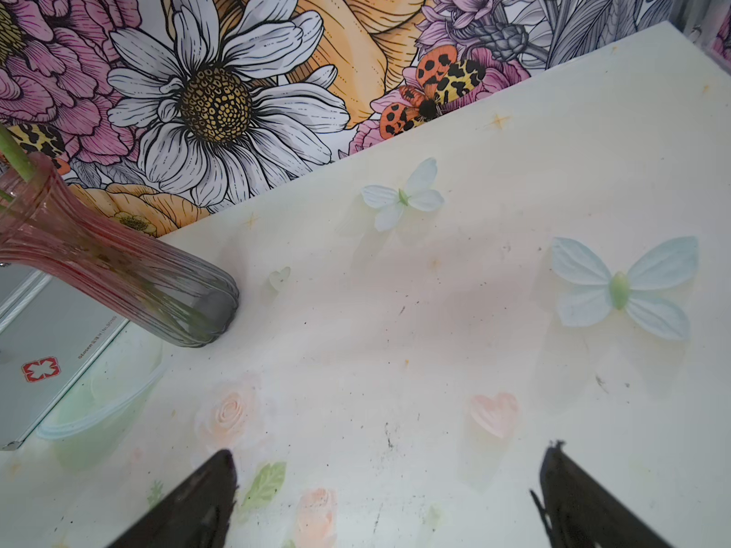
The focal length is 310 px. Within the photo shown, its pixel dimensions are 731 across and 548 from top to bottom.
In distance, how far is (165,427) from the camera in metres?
0.38

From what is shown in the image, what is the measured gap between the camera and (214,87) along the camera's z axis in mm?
404

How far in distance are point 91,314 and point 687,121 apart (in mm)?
761

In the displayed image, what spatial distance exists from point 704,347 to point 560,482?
225mm

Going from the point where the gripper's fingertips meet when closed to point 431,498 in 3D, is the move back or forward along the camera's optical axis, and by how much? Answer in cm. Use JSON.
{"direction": "forward", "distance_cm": 13.7}

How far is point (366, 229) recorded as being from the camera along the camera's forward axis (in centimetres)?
38.8

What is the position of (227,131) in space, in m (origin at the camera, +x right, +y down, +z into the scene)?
(-0.190, -0.184, 0.450)

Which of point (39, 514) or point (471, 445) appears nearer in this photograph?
point (471, 445)

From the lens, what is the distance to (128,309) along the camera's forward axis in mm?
344

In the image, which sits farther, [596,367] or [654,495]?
[596,367]

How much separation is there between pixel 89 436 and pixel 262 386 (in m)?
0.28

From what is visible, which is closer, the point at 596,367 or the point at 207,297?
the point at 596,367

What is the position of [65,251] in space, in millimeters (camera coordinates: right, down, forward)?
(-260, -18, 287)

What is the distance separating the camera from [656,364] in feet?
0.68

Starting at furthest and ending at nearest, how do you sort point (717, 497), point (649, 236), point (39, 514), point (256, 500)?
point (39, 514), point (256, 500), point (649, 236), point (717, 497)

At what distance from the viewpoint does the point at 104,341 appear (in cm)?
50.4

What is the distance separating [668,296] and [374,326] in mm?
248

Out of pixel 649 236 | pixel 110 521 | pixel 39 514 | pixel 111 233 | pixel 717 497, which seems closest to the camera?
pixel 717 497

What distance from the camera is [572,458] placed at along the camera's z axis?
20.3 centimetres

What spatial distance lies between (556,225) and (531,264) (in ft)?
0.15

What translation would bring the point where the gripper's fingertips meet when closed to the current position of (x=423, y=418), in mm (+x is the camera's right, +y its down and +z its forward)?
(44, 63, 165)

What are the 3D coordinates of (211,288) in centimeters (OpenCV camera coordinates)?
(-18.7, 1.7, 39.0)

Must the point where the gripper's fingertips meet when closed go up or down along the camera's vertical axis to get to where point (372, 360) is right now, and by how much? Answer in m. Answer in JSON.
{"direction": "down", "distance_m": 0.027}

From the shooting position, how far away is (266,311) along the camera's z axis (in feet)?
1.29

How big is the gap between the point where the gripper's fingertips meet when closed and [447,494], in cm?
17.8

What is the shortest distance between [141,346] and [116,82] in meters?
0.32

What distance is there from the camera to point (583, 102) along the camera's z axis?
0.34m
